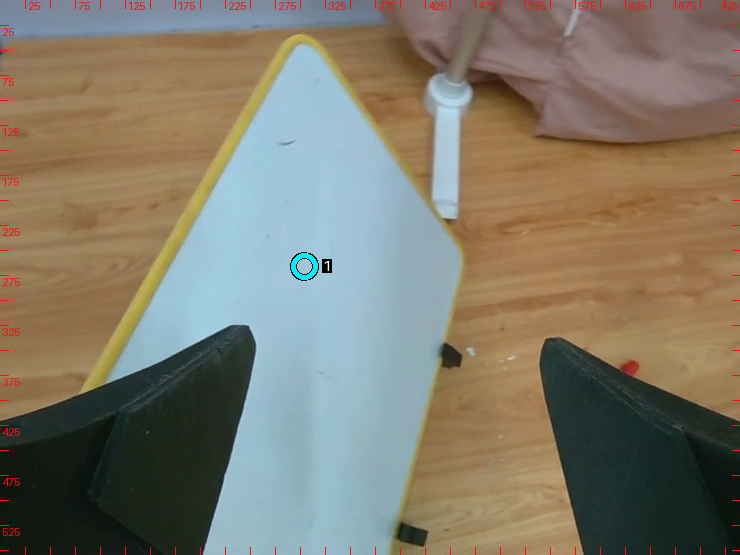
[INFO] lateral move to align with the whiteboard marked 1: 6.1 cm left
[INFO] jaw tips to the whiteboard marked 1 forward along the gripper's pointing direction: 13.0 cm
